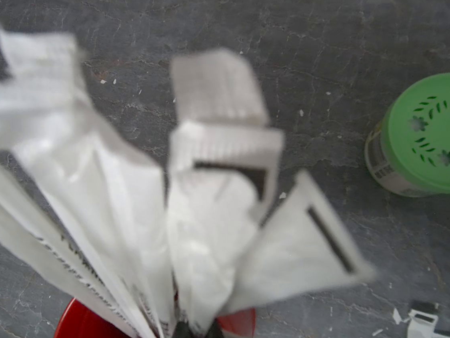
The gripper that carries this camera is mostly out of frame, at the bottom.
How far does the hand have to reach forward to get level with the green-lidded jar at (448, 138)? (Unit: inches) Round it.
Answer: 4
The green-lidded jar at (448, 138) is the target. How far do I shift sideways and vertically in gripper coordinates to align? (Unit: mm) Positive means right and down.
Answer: 147, -37
